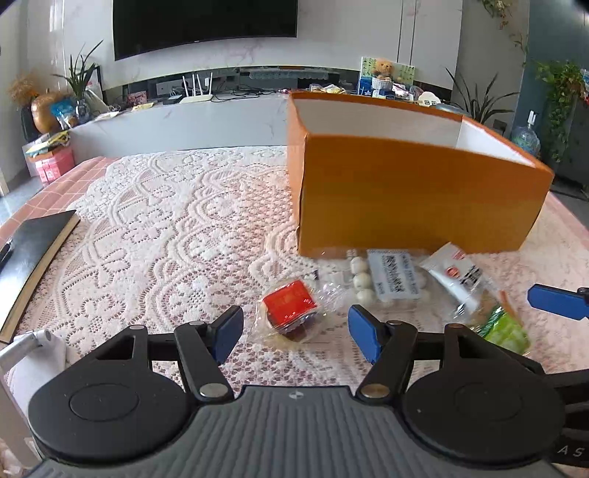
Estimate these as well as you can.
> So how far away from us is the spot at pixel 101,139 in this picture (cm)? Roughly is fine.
Approximately 138 centimeters.
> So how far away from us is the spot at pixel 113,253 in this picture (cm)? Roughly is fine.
Approximately 24 centimeters.
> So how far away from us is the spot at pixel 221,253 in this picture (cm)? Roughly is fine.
Approximately 25 centimeters.
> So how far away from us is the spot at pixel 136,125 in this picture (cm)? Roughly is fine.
Approximately 138 centimeters.
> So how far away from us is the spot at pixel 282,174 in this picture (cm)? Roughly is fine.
Approximately 38 centimeters.
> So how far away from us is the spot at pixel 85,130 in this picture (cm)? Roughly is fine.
Approximately 131 centimeters.
